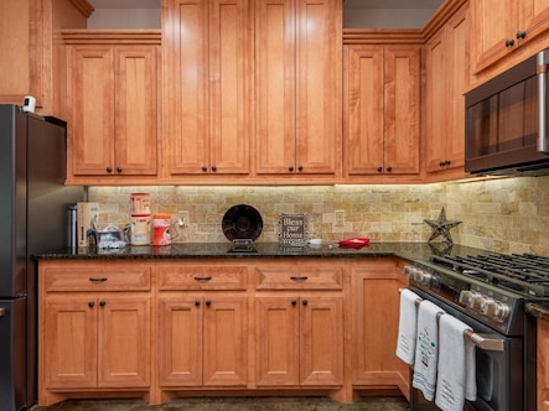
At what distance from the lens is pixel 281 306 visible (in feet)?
8.33

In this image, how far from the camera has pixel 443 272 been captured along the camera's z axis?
1.71m

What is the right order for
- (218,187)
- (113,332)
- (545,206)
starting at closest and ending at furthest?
(545,206)
(113,332)
(218,187)

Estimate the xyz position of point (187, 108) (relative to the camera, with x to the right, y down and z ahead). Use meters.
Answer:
(-0.62, -0.70, 2.79)

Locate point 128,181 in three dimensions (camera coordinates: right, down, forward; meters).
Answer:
(-1.07, -0.18, 2.85)

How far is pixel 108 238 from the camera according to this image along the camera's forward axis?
112 inches

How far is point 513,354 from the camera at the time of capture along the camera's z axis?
49.5 inches

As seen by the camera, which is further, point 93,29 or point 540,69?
point 93,29

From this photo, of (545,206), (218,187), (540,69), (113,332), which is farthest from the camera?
(218,187)

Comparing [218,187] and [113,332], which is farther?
[218,187]

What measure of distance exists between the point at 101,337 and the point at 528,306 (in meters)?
2.37

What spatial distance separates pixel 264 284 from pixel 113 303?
3.22 feet

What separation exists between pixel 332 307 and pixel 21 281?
6.40 ft

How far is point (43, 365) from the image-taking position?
250 cm

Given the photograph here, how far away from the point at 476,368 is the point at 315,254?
121 cm

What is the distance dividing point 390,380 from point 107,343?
1.86m

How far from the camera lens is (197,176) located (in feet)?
9.25

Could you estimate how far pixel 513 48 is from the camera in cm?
165

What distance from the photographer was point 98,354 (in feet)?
8.24

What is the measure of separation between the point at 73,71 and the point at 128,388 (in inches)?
88.3

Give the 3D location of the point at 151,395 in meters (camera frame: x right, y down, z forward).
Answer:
(-0.79, 1.23, 2.52)

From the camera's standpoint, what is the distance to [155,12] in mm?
3210
